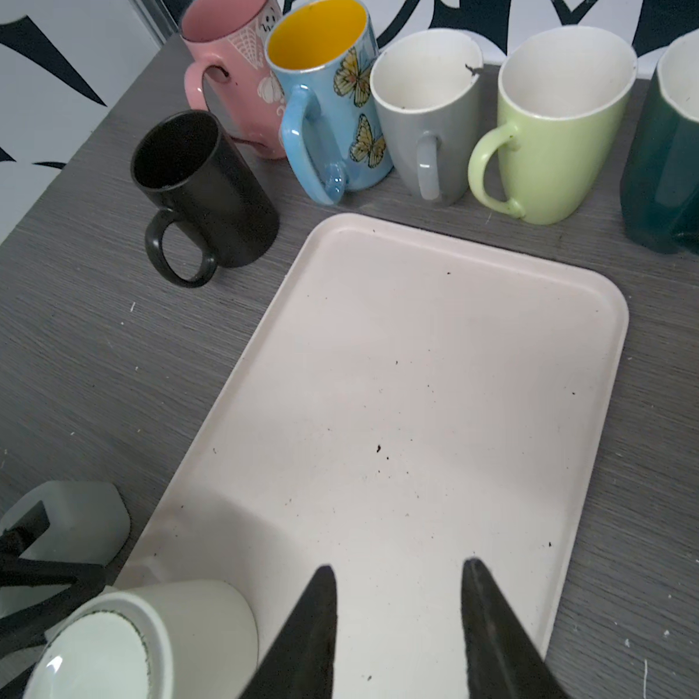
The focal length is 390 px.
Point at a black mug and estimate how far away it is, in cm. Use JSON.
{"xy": [233, 219], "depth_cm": 33.6}
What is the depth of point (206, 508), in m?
0.29
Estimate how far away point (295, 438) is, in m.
0.30
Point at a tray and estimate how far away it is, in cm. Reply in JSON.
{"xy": [392, 449], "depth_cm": 28.1}
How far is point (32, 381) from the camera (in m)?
0.38
